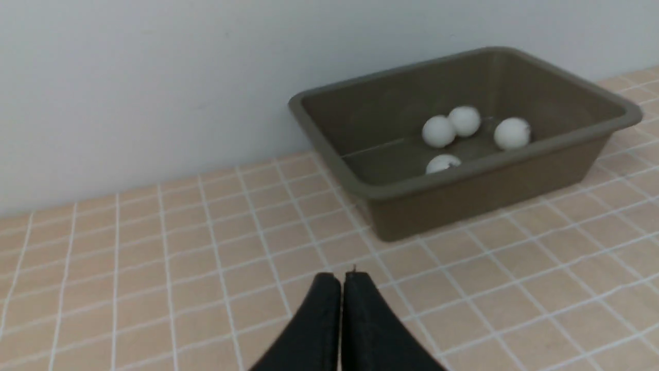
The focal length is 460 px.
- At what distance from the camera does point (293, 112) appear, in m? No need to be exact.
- Roughly 0.51 m
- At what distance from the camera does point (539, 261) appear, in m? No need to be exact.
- Roughly 0.43 m
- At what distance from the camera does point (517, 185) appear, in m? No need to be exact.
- Roughly 0.44 m
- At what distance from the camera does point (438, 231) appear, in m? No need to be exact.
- Roughly 0.46 m
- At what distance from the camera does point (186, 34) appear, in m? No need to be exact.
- Roughly 0.50 m
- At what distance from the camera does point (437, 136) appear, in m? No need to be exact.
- Roughly 0.56 m
